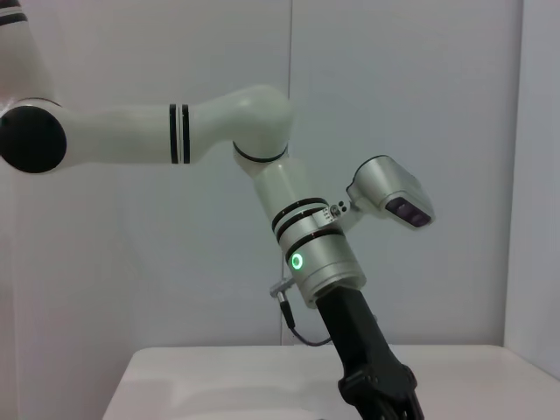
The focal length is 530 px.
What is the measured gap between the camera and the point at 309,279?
47.6cm

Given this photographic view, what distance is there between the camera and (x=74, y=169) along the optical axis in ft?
2.422

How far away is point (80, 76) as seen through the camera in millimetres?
714

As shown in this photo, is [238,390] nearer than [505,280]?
Yes

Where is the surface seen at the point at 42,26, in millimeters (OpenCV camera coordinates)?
(-317, -241, 697)

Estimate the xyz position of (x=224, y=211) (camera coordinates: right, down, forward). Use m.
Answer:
(-0.091, 0.000, 0.783)

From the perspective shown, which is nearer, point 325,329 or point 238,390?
point 238,390

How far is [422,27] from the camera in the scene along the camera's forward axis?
2.529 ft

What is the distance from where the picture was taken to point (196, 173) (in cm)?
76.5

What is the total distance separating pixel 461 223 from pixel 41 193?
2.055ft

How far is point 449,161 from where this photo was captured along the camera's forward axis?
2.695 feet

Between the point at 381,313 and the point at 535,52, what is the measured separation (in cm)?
45.4

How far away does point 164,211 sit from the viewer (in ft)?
2.519

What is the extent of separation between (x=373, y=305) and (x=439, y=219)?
17.3 centimetres

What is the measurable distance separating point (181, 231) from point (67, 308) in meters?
0.194

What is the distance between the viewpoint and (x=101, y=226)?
757mm

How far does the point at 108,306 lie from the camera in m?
0.776

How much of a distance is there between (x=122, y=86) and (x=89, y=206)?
0.173m

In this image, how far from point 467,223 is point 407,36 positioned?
0.305 meters

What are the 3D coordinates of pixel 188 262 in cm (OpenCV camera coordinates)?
(-14.4, 7.5, 78.6)
